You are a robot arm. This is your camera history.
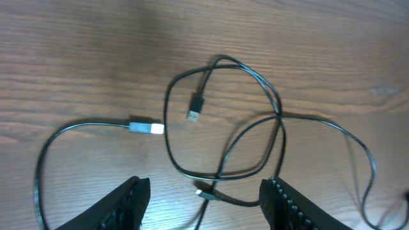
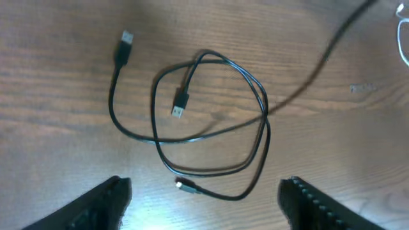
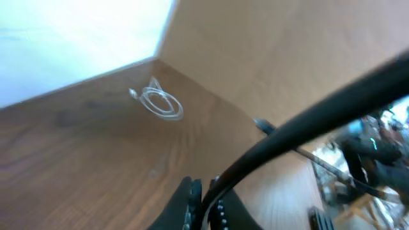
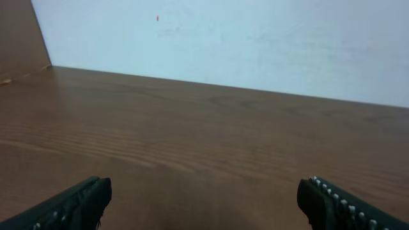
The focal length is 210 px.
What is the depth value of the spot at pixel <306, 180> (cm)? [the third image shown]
72.8
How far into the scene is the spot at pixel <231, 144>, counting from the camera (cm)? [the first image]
29.4
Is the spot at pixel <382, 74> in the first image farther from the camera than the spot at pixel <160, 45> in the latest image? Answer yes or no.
no
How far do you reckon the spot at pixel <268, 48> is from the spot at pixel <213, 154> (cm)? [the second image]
19.6
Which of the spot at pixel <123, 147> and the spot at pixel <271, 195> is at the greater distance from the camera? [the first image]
spot at pixel <123, 147>
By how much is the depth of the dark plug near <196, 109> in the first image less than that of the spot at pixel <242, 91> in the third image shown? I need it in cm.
60.4
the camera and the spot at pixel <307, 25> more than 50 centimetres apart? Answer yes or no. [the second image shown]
no
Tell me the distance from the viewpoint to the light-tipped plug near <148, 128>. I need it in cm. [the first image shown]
25.2
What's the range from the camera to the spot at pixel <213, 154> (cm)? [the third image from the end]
29.0
